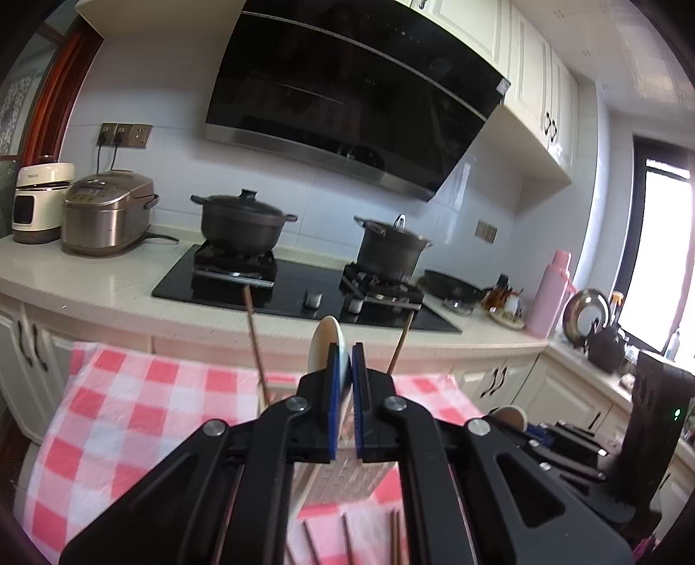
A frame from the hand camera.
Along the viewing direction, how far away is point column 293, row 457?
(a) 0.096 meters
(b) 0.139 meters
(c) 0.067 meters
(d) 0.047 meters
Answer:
c
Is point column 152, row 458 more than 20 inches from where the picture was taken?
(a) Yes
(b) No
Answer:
b
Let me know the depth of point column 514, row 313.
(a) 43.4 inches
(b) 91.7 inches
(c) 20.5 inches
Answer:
a
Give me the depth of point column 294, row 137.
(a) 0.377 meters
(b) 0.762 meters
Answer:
b
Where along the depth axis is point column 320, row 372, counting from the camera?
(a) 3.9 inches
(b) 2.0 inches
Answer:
a
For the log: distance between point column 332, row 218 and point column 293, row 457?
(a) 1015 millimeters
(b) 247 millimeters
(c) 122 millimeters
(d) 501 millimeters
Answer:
a
